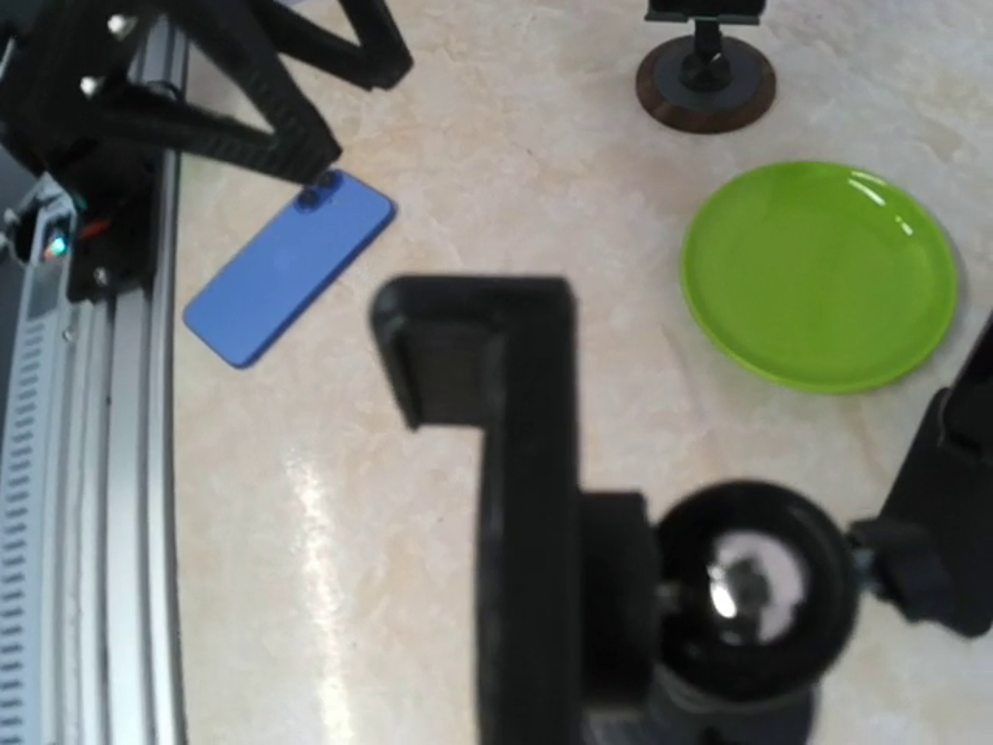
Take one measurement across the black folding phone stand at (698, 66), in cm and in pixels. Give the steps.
Real size ≈ 8.7 cm
Opposite edges: (641, 66), (770, 66)
Apparent size = 770 − 641 = 129 px
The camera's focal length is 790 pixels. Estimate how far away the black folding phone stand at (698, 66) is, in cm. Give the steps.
Distance from the camera = focal length × real size / apparent size = 790 × 8.7 / 129 = 53.3 cm
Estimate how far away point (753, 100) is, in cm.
48.4
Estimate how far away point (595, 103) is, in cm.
51.9
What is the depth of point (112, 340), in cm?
51.4
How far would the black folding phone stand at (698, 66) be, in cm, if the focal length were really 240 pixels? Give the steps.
Distance from the camera = focal length × real size / apparent size = 240 × 8.7 / 129 = 16.2 cm
